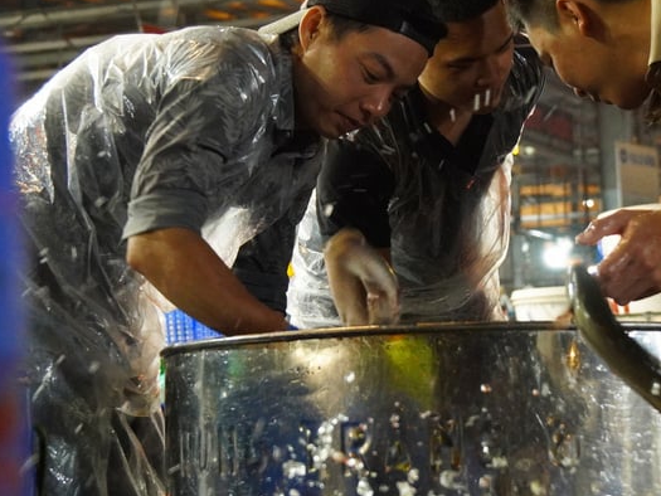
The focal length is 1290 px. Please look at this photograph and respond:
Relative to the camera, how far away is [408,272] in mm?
3922

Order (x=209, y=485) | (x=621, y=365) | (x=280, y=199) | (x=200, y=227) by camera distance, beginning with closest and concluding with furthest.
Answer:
(x=621, y=365)
(x=209, y=485)
(x=200, y=227)
(x=280, y=199)

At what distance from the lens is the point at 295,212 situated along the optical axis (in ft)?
11.0

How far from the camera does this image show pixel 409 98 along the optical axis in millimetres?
3605

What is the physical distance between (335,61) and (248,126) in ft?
0.91

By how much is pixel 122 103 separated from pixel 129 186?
0.18m

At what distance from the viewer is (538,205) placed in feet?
46.0

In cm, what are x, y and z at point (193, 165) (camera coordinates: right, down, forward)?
(-27, -16, 254)

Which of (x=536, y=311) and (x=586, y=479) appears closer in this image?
(x=586, y=479)

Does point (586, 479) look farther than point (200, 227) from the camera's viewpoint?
No

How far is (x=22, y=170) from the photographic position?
2.84 meters

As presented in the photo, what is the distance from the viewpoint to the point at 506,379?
188 centimetres

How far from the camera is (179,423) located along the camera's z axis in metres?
2.21

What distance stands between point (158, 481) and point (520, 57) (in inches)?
66.2

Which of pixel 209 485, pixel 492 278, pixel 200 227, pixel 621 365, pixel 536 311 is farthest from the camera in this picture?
pixel 536 311

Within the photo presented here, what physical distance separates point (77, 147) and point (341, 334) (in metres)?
1.08

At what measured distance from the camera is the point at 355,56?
9.25 feet

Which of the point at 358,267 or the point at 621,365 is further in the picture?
the point at 358,267

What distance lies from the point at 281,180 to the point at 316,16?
0.41m

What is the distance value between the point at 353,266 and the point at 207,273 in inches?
40.5

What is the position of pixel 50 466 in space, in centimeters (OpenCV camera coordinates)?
(-59, 46, 274)

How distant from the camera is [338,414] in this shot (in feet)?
6.37

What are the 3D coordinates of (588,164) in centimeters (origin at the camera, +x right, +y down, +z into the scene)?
(251, -81, 1244)
